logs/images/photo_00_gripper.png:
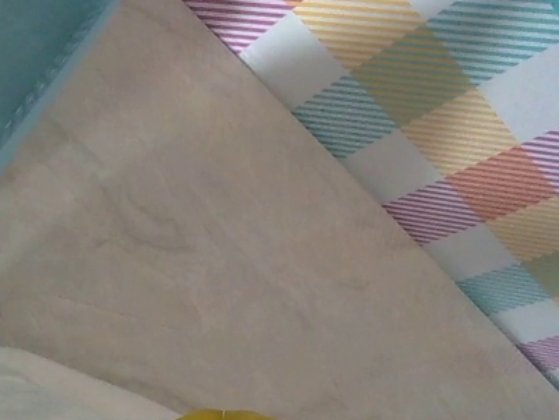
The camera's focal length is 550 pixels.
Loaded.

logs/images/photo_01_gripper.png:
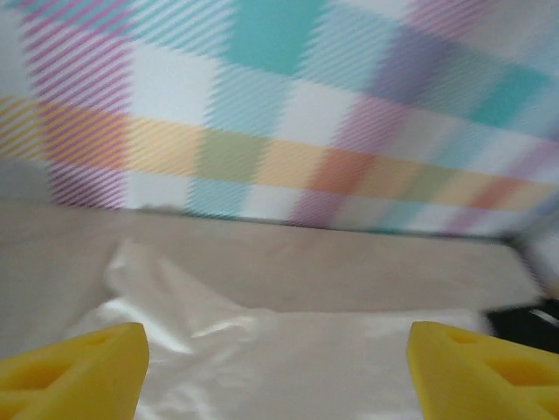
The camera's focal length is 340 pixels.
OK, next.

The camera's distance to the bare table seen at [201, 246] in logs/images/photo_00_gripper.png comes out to 44 cm.
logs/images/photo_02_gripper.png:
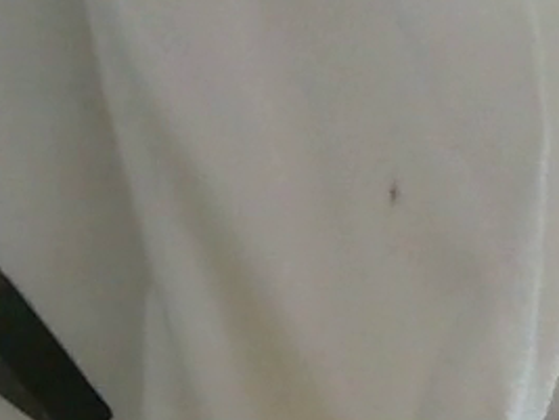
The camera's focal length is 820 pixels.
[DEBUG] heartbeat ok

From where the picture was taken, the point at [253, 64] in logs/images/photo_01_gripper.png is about 36 cm away.
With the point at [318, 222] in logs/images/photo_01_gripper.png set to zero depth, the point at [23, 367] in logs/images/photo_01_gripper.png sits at -55 cm.
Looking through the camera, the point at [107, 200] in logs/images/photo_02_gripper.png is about 11 cm away.
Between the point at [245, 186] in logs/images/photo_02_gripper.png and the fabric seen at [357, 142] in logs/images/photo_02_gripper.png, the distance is 2 cm.
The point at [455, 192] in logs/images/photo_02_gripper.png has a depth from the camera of 13 cm.
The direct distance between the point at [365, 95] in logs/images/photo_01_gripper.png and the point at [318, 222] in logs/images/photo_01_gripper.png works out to 26 cm.
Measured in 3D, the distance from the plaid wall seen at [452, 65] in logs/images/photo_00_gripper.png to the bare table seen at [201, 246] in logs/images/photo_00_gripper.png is 30 cm.
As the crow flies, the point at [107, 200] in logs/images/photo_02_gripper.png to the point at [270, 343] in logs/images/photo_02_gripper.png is 3 cm.
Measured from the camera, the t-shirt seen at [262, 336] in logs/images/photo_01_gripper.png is 45 cm away.
